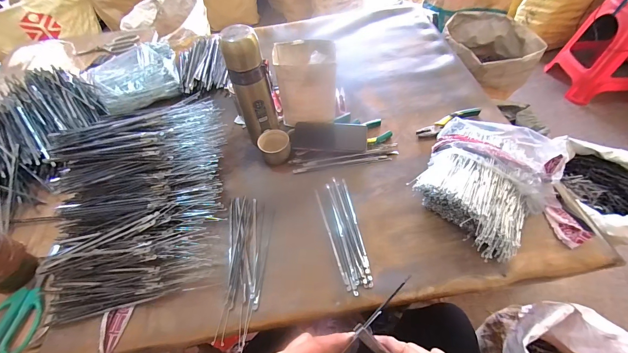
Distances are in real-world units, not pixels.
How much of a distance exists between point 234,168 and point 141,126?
0.179 meters

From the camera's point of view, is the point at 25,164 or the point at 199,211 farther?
the point at 25,164

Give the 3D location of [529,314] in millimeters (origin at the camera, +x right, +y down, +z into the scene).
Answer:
(363, 232, 471)

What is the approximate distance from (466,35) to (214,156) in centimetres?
124.5

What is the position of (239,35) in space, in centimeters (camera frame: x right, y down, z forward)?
(-11.8, -22.4, 44.4)

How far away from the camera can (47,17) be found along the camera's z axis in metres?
1.130

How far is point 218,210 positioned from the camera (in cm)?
51.3

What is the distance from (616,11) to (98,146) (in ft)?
6.749

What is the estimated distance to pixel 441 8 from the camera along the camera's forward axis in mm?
1276

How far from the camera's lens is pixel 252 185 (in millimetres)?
556

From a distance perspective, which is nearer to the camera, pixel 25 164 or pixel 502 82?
pixel 25 164

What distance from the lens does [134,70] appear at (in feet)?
2.307

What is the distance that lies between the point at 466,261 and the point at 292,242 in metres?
0.278

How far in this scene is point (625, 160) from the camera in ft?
2.503

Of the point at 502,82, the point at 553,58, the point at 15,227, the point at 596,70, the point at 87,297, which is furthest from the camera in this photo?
the point at 553,58

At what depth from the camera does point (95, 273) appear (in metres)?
0.433

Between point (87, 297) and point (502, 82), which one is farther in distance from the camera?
point (502, 82)

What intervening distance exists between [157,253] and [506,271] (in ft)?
1.719

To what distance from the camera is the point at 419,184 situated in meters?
0.481

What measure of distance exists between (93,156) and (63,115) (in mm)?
278

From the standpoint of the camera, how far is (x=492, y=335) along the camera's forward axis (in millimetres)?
558

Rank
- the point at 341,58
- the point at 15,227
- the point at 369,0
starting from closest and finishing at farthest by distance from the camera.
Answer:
1. the point at 15,227
2. the point at 341,58
3. the point at 369,0

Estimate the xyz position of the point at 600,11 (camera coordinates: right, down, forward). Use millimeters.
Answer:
(1407, -813, 1378)
